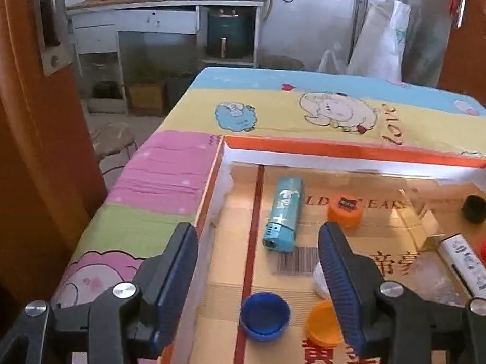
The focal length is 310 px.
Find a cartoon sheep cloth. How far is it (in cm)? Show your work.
Pixel: (329, 109)
Edges: (299, 102), (376, 119)
Size in the image = √((376 - 299)² + (119 - 102)²) = 79 px
Physical size ≈ 11.0 cm
Distance = focal length × physical size / size in the image = 310 × 11.0 / 79 = 43.2 cm
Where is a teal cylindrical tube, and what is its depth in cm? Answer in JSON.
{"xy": [278, 237], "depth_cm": 21.4}
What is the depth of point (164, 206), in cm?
25.5
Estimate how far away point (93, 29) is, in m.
1.591
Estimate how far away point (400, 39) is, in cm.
134.1
